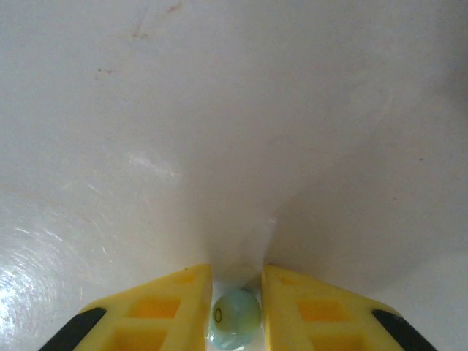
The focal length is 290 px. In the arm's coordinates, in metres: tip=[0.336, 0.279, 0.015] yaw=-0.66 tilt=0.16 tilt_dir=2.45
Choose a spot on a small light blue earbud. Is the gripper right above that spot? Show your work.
Small light blue earbud: pixel (235, 319)
Where the gripper would land: (236, 278)
Gap right in the picture ≈ 0.001 m
Gap up in the picture ≈ -0.005 m
Picture right, in the arm's axes = (cos(yaw), sin(yaw)) = (cos(-0.66), sin(-0.66)) = (0.790, -0.613)
Picture up, in the arm's axes = (-sin(yaw), cos(yaw)) = (0.613, 0.790)
Move = gap right × picture right + gap up × picture up = 0.001 × (0.790, -0.613) + (-0.005) × (0.613, 0.790) = (-0.002, -0.005) m
Target = tip + move = (0.336, 0.279) + (-0.002, -0.005) = (0.334, 0.274) m
Length of the move = √((-0.002)² + (-0.005)²) = 0.005 m
Lined up (within 0.02 m)? 0.005 < 0.02, so yes
